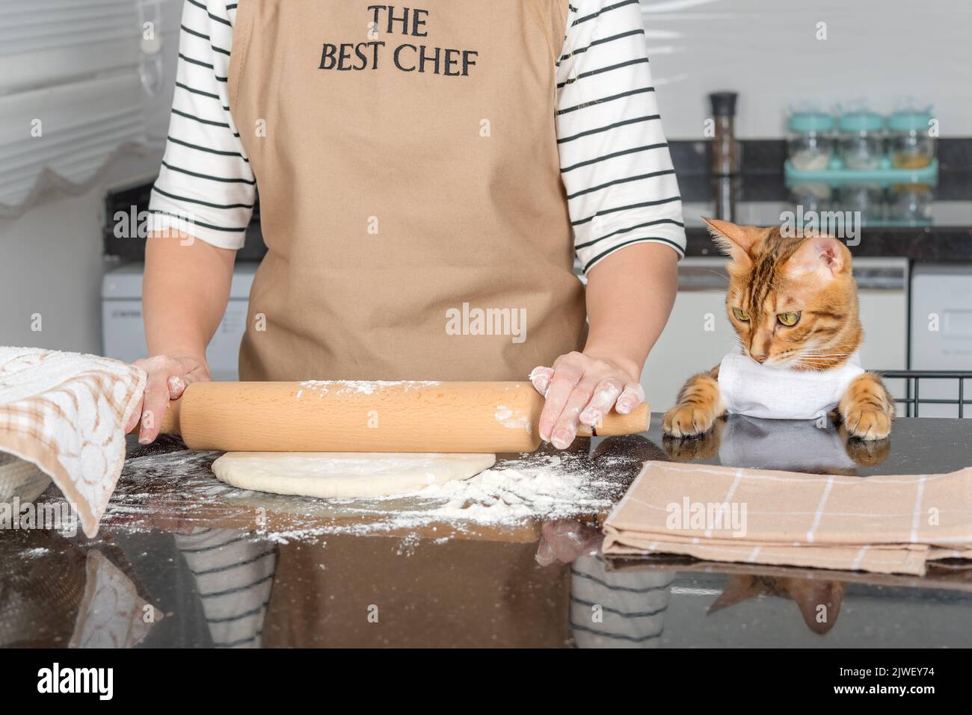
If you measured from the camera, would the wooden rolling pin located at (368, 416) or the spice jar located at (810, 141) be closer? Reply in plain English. In the comparison between the wooden rolling pin located at (368, 416) and the spice jar located at (810, 141), the closer to the camera is the wooden rolling pin.
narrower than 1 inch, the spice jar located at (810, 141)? No
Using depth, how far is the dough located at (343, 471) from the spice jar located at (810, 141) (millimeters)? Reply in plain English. The distance from the dough located at (343, 471) to the spice jar located at (810, 141) is 1775 millimeters.
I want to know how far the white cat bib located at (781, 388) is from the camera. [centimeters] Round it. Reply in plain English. The white cat bib located at (781, 388) lies at roughly 141 centimeters from the camera.
